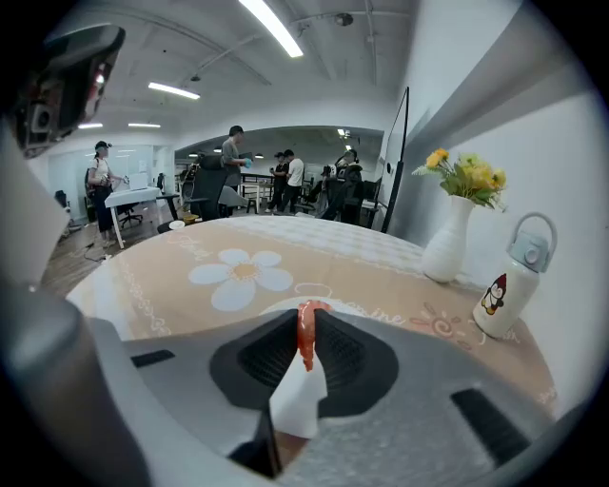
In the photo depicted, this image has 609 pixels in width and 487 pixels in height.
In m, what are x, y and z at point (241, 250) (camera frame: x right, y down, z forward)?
(-0.149, 0.023, 0.317)

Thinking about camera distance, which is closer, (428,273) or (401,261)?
(428,273)

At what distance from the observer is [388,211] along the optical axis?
88.3 cm

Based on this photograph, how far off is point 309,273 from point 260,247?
14.7 centimetres

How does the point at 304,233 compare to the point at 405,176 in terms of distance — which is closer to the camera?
the point at 304,233

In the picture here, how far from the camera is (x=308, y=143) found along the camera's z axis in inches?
183.78

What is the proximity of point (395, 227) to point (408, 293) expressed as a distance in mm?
1832

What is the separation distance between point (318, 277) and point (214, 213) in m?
1.401

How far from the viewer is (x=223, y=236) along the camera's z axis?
1.226 feet

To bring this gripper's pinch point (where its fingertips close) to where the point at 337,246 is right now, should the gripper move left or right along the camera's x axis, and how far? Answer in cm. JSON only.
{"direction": "right", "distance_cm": 9.8}

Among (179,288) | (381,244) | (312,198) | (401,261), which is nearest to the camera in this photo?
(179,288)

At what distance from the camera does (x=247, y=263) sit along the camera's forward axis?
0.887 feet

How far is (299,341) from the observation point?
0.093 meters

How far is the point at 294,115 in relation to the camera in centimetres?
257.6

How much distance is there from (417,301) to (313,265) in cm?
21.3

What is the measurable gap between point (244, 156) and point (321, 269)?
2408 millimetres

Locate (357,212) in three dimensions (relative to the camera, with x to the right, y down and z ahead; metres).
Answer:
(0.555, -0.302, 1.474)

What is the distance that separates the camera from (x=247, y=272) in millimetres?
245

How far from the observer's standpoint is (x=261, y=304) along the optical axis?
183mm

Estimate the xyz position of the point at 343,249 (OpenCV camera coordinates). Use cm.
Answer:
(10.5, 2.5, 39.4)

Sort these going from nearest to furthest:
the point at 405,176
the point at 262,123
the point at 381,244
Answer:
the point at 381,244, the point at 405,176, the point at 262,123

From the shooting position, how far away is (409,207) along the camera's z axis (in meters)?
1.331

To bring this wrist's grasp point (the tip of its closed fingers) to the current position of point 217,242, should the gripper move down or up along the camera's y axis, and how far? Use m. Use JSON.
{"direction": "up", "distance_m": 0.050}

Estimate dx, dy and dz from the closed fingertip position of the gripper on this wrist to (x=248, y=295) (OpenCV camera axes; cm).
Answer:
(-7.6, 2.7, 8.8)

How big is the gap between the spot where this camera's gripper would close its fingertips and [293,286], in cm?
12.4

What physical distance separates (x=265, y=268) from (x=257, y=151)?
665.4 centimetres
